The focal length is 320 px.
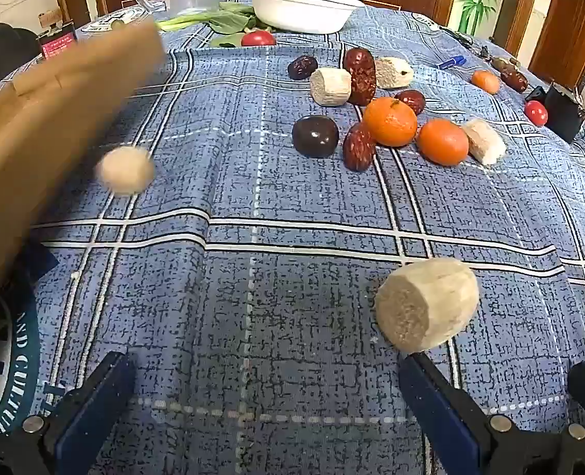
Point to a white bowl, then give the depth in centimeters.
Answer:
(300,6), 28.3 centimeters

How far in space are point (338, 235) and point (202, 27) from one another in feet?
1.17

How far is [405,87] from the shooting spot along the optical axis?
10.21 inches

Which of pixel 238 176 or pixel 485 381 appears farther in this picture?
pixel 238 176

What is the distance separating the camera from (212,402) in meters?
0.10

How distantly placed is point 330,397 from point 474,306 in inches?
2.41

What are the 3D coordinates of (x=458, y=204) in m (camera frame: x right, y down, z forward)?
(0.098, -0.021, 0.168)

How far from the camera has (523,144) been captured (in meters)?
0.23

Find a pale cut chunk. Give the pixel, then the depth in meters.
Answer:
[426,310], 0.092 meters

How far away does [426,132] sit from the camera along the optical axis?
180 mm

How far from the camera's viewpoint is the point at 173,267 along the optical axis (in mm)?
128

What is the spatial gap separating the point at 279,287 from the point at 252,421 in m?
0.05

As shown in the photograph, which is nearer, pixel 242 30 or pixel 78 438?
pixel 78 438

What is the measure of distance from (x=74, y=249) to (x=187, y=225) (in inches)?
2.44

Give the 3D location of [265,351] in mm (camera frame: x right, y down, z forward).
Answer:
(-9, 42, 111)

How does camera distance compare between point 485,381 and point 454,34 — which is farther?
point 454,34

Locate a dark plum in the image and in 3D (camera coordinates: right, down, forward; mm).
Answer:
[315,136], at (14, -57, 171)

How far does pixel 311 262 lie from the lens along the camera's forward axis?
0.14 metres

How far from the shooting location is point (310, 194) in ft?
0.53

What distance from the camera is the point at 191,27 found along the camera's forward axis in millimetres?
337

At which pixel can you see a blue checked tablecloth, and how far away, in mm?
[269, 225], 148 mm
